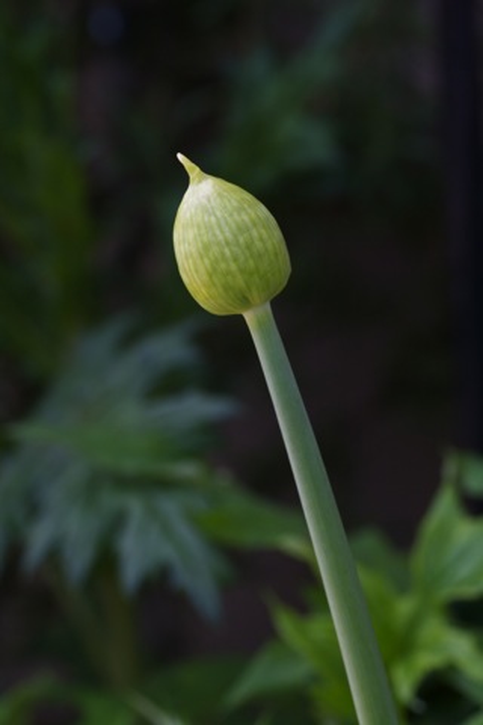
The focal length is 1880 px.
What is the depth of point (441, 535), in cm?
79.2
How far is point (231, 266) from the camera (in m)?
0.56
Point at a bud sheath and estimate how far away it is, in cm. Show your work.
Position in the image: (227, 245)
Edge pixels: (180, 154), (254, 305)
Size in pixels = √((254 - 180)² + (305 - 154)²) = 168 px
True size ≈ 5.0 cm
Distance = focal length × true size / size in pixels = 1880 × 5.0 / 168 = 56.0 cm
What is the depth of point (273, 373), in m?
0.56
